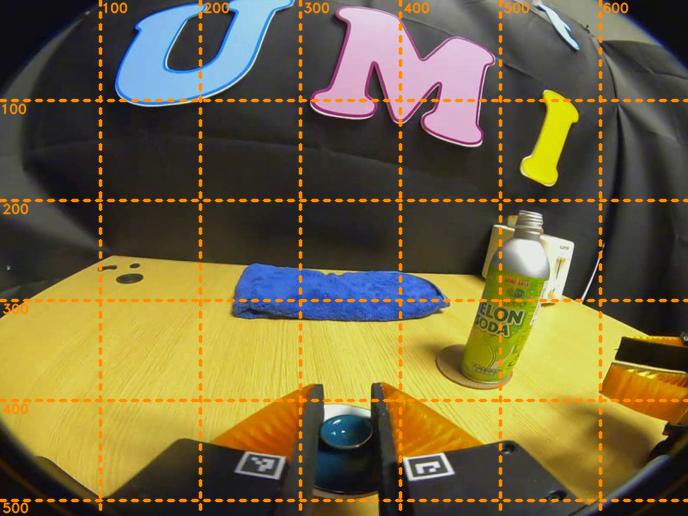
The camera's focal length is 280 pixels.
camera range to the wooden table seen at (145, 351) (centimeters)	22
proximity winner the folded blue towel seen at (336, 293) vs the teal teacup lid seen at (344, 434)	teal teacup lid
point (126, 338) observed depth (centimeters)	23
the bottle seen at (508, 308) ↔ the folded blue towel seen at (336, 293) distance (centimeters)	26
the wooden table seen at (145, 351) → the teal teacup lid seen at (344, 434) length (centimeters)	24
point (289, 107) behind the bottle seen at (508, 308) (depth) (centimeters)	19
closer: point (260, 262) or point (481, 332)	point (481, 332)
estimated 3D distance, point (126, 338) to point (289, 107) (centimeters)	47
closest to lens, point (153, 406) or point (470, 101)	point (153, 406)
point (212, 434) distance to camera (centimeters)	14
